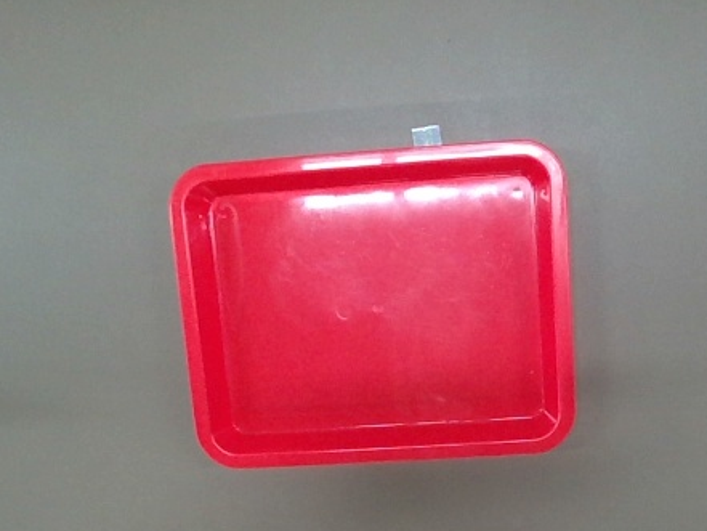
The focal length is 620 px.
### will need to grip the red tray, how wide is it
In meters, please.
around 0.335 metres

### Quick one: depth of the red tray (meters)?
around 0.560 metres

